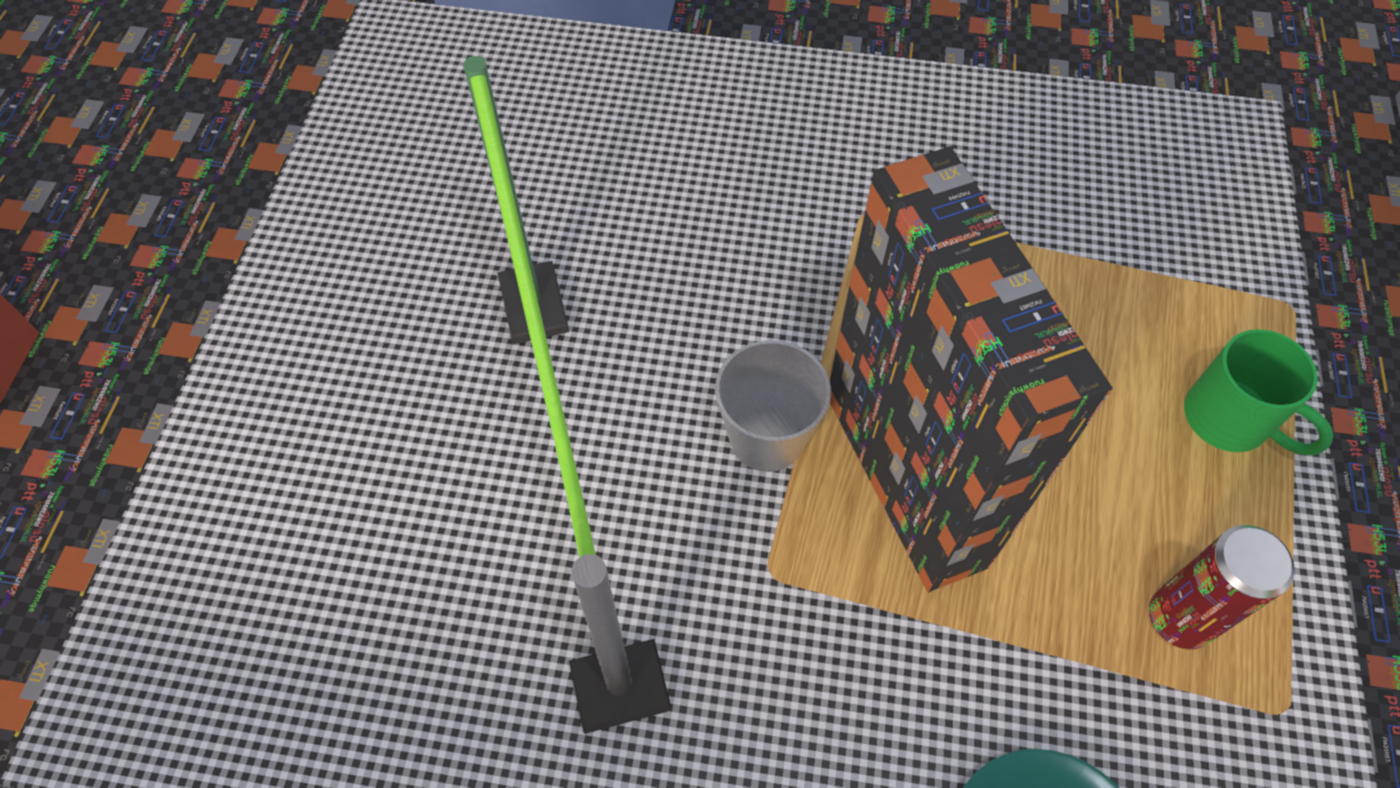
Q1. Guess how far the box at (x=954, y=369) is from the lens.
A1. It's about 0.663m away.

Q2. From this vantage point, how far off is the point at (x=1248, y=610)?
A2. Close to 0.741m.

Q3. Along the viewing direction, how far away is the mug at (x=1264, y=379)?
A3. 0.923m from the camera.

